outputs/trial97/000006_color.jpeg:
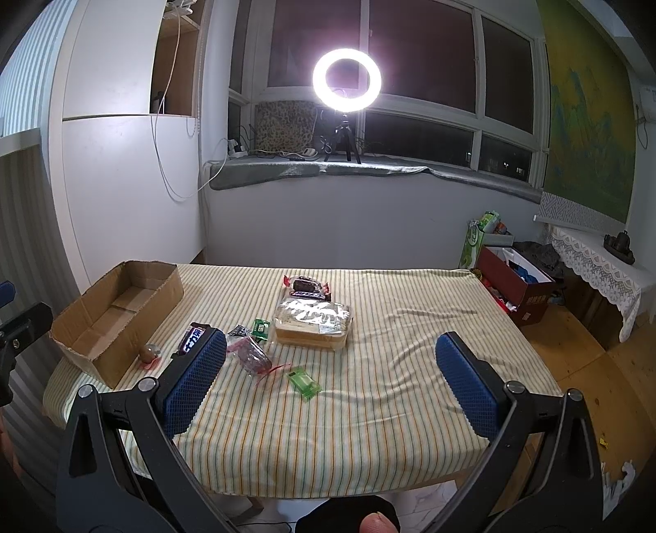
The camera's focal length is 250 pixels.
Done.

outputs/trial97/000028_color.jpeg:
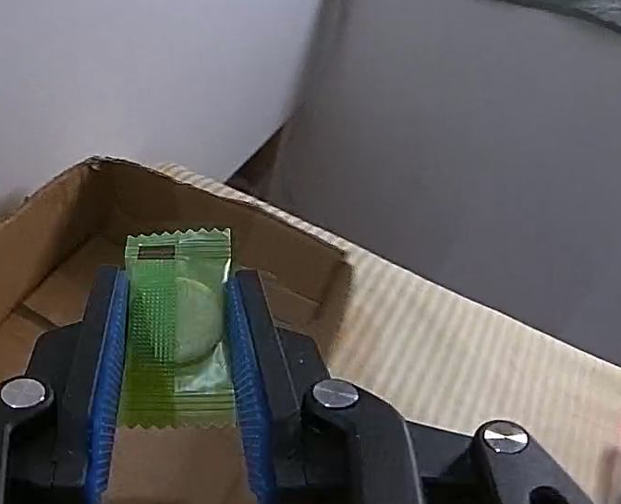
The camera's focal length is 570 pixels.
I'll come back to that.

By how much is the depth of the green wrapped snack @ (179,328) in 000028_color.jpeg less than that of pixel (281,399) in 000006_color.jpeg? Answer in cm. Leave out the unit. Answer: 14.8
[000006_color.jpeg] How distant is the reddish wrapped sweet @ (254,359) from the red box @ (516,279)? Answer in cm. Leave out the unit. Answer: 80.2
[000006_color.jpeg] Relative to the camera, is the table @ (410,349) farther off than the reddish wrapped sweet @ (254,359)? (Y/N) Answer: Y
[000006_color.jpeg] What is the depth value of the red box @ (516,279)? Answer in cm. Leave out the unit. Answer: 66.0
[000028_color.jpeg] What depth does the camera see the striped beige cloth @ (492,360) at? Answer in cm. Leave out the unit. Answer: 35.1
